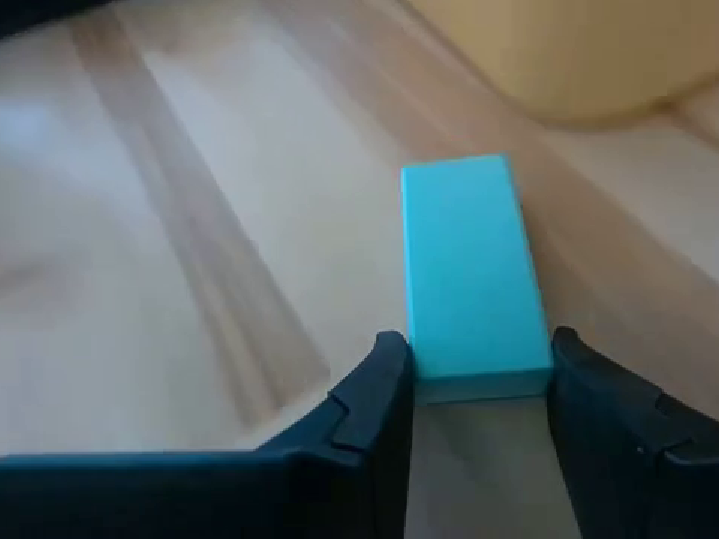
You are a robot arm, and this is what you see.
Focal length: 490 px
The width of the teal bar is 3.0cm.
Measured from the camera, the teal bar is 11.2cm away.
